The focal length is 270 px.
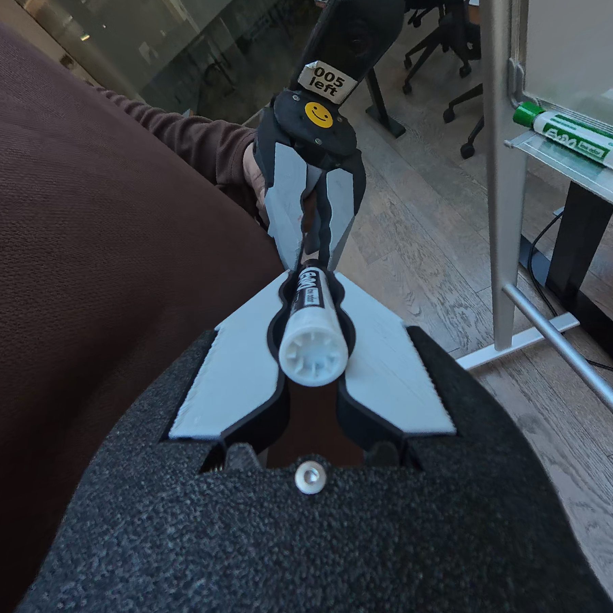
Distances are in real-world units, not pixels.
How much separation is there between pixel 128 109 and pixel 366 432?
368 mm

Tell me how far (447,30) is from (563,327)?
1949 millimetres

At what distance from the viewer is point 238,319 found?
100mm

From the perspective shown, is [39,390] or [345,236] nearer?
[39,390]

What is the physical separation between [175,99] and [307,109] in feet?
14.42

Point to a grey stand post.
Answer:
(503, 152)

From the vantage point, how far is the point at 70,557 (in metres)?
0.05

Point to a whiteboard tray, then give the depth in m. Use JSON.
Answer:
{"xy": [587, 187], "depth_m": 0.207}

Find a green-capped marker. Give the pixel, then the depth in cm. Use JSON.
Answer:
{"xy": [580, 138], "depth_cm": 21.8}

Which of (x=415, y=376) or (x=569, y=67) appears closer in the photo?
(x=415, y=376)

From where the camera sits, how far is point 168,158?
0.21m

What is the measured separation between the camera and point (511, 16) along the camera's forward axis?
0.784ft

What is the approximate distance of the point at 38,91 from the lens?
162mm

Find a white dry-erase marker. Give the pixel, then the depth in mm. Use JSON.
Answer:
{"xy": [314, 332], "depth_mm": 71}

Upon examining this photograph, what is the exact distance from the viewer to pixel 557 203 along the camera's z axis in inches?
42.76

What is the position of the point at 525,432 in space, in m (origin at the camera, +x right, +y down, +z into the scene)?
(0.673, 0.384, 0.827)

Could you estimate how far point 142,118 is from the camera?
0.29 m

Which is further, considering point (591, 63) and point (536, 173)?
point (536, 173)

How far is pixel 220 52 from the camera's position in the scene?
331.7 centimetres

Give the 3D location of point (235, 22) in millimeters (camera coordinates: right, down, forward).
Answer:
(-815, -3297, 3141)
